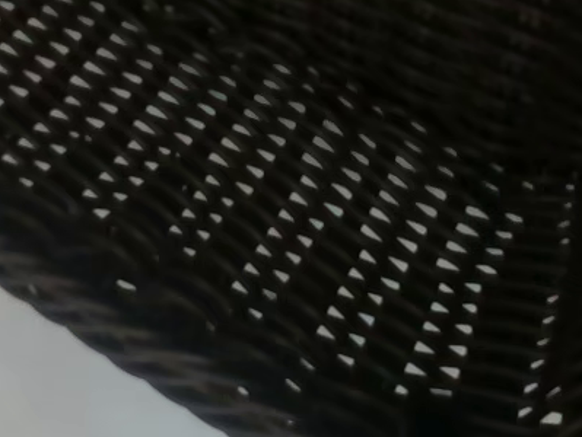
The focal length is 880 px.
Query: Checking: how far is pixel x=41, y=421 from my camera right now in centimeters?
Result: ~39.4 cm
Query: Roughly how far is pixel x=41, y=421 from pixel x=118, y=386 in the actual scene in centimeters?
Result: ~6.2 cm
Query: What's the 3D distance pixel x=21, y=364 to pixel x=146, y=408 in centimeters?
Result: ~6.7 cm
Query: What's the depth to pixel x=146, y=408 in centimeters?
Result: ~35.2 cm
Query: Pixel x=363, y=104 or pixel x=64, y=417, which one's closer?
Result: pixel x=363, y=104
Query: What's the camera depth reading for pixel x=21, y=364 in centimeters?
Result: ~38.2 cm
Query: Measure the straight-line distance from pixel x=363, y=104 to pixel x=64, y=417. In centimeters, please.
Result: ~21.5 cm
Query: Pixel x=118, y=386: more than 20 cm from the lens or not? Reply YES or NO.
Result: YES
